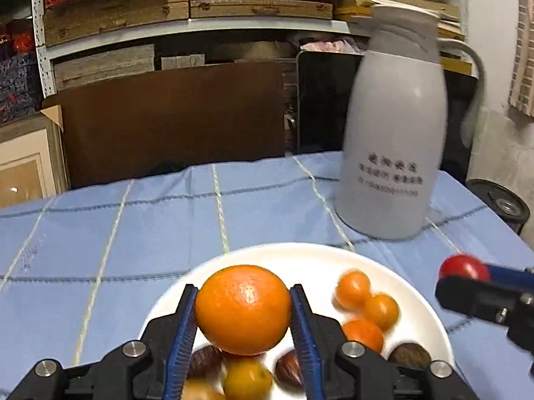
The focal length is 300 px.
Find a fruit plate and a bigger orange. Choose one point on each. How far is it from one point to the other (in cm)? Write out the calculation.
Fruit plate: at (301, 262), depth ≈ 30.6 cm
Bigger orange: at (242, 304), depth ≈ 9.9 cm
Gap in the image plane ≈ 6.4 cm
Depth gap = 30.6 - 9.9 = 20.7 cm
Total distance = √(gap in the image plane² + depth gap²) = √(6.4² + 20.7²) = 21.7 cm
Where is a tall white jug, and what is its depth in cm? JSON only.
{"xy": [396, 115], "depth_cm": 28.7}
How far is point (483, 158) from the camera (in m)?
1.164
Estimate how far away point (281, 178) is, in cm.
50.0
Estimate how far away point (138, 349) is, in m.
0.075
